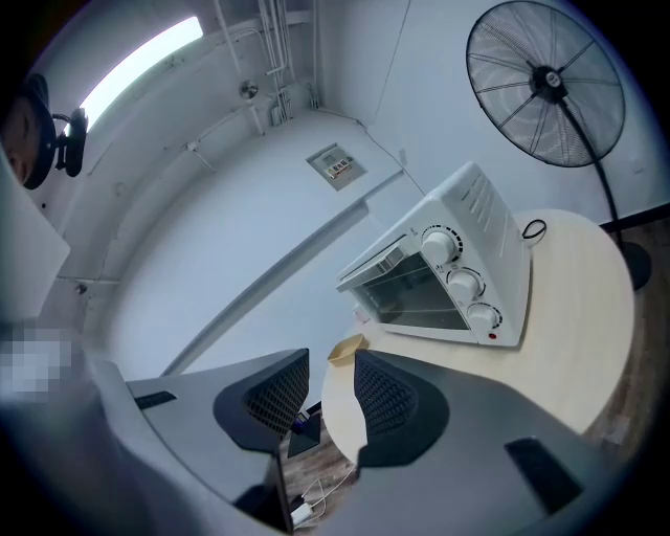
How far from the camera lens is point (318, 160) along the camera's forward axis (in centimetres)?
155.3

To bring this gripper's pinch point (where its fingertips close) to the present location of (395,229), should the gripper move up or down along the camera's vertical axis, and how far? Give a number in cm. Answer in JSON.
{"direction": "up", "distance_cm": 11.2}

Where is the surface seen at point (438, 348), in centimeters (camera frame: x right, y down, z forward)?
(23.3, 17.2, 29.3)

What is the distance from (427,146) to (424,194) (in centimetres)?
52.7

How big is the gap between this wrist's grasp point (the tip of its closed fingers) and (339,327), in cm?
146.3

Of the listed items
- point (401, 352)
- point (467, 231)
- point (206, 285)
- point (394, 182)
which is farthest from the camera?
point (394, 182)

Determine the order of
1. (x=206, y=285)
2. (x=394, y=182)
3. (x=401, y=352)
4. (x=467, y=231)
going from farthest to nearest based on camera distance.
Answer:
(x=394, y=182) > (x=206, y=285) > (x=401, y=352) > (x=467, y=231)

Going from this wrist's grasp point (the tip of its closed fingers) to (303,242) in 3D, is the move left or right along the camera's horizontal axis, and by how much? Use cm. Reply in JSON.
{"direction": "left", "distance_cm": 27.3}

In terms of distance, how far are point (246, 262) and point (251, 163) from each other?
1.157 m

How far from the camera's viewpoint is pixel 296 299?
1.497 metres

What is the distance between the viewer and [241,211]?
4.667 ft

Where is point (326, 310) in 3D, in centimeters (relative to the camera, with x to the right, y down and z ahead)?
(-6.9, 38.4, 149.6)

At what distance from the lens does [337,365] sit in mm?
538

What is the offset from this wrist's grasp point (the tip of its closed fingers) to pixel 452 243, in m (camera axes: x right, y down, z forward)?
(0.142, -0.084, 0.046)

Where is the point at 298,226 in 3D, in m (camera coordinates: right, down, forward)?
(-0.322, -0.413, 1.432)

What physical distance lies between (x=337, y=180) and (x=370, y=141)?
0.750 m

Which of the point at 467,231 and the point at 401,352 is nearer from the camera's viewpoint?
the point at 467,231

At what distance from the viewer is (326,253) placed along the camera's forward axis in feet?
5.122

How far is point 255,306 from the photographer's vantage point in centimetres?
146.7

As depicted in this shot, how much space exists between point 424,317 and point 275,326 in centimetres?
144.8

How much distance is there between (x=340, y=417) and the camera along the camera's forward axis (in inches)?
11.91

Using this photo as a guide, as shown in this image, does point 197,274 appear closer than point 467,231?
No

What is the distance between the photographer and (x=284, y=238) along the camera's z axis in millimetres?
1414

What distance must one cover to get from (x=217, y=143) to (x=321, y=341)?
257.8cm

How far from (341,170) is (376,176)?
0.381m

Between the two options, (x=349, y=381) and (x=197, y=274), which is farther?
(x=197, y=274)

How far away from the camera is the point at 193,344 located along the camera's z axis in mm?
1341
